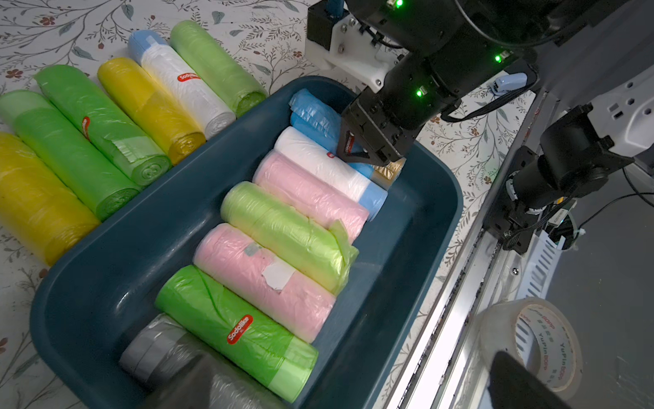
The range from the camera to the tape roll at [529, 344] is 32.9 centimetres.
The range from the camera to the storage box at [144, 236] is 26.9 centimetres.
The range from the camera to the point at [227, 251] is 26.0 centimetres.
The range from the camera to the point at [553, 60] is 54.4 centimetres.
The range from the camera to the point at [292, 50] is 46.4 centimetres.
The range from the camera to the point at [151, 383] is 22.5 centimetres.
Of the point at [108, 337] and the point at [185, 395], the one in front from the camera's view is the point at [185, 395].
